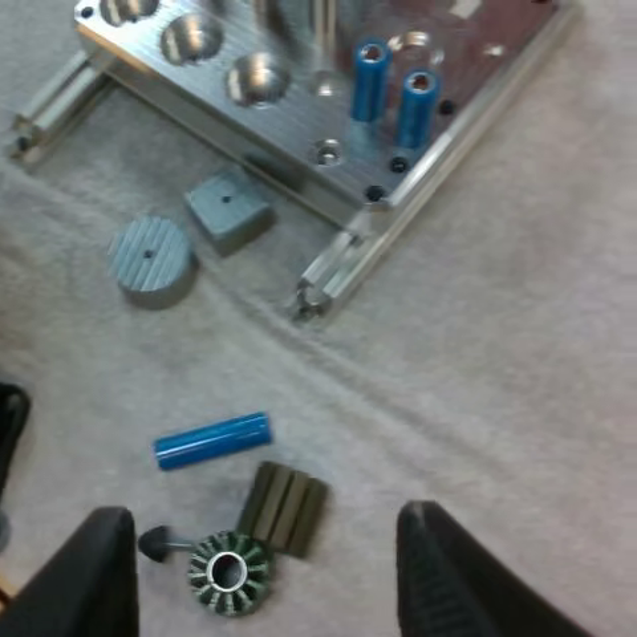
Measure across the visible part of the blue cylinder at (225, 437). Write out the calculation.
Physical span: about 6.6 cm
Edges: (155, 456), (268, 426)
Span in the image = sqrt((268 - 155)^2 + (456 - 426)^2) = 117 px
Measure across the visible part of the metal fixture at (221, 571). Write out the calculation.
Physical span: about 4.1 cm
Edges: (190, 566), (270, 581)
Span in the image = sqrt((270 - 190)^2 + (581 - 566)^2) = 81 px
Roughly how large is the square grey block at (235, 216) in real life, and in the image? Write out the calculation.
Physical span: about 4.6 cm
Edges: (210, 178), (252, 241)
Span in the image = sqrt((252 - 210)^2 + (241 - 178)^2) = 76 px
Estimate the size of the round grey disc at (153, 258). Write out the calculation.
Physical span: about 5.6 cm
Edges: (153, 216), (153, 308)
Span in the image = 308 - 216 = 92 px
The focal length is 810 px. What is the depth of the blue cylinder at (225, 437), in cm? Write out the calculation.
Depth = focal length * physical span / span in the image = 810 * 6.6 / 117 = 45.7 cm
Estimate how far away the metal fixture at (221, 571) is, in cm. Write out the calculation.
Depth = focal length * physical span / span in the image = 810 * 4.1 / 81 = 41.0 cm
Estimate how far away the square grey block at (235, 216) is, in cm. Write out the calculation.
Depth = focal length * physical span / span in the image = 810 * 4.6 / 76 = 49.0 cm
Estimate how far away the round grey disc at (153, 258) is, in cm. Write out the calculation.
Depth = focal length * physical span / span in the image = 810 * 5.6 / 92 = 49.3 cm
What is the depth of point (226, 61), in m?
0.492
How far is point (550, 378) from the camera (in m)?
0.460
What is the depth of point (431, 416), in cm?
45.9
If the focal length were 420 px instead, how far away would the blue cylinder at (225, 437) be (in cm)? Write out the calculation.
Depth = focal length * physical span / span in the image = 420 * 6.6 / 117 = 23.7 cm
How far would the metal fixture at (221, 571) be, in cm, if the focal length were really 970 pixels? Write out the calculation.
Depth = focal length * physical span / span in the image = 970 * 4.1 / 81 = 49.1 cm
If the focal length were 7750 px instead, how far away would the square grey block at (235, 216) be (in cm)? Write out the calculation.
Depth = focal length * physical span / span in the image = 7750 * 4.6 / 76 = 469.1 cm
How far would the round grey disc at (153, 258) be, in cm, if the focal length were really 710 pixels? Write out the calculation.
Depth = focal length * physical span / span in the image = 710 * 5.6 / 92 = 43.2 cm
